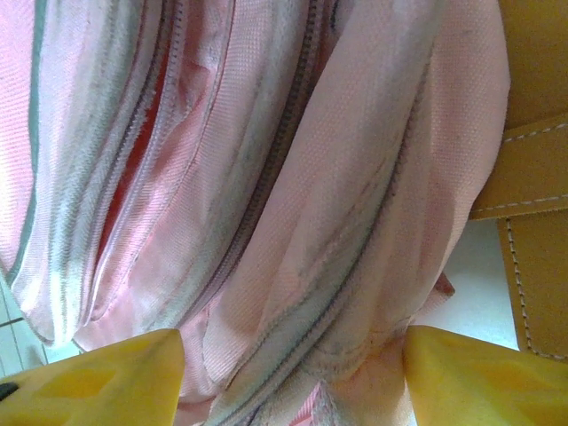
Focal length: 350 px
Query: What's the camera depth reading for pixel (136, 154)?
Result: 10.6 cm
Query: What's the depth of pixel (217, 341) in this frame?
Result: 10.1 cm
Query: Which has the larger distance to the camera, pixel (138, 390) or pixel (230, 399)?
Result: Pixel (230, 399)
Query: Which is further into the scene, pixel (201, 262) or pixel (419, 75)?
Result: Pixel (201, 262)
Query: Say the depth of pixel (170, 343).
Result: 8.5 cm
